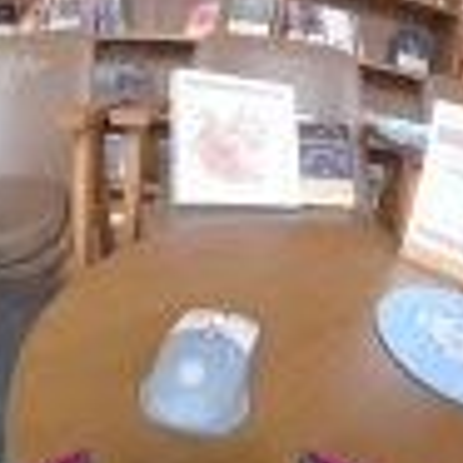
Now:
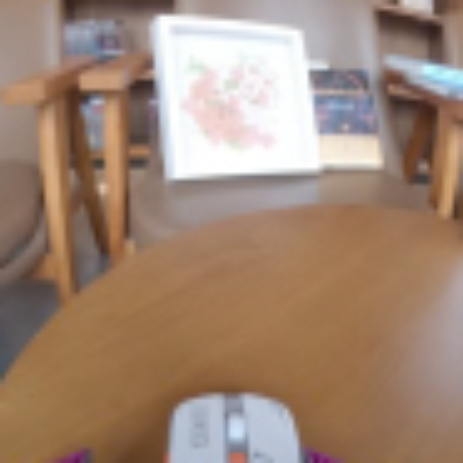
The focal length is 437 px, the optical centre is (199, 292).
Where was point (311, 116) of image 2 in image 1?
[295, 161]
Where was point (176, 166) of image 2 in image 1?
[181, 193]
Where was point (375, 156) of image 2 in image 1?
[349, 198]
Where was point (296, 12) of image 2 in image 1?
[291, 71]
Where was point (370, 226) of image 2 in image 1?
[321, 236]
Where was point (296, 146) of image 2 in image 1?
[281, 185]
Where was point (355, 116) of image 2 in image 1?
[335, 163]
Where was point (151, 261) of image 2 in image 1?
[159, 243]
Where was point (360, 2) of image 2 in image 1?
[349, 63]
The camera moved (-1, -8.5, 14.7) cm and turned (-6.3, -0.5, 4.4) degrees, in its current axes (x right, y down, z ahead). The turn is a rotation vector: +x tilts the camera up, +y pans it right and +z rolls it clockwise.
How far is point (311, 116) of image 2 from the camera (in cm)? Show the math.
Match in image 1: (295, 161)
Lens distortion: too large to triangulate
Estimated depth ≈ 73.9 cm
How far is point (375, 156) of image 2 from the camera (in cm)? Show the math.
Match in image 1: (349, 198)
Lens distortion: too large to triangulate
Estimated depth ≈ 78.0 cm
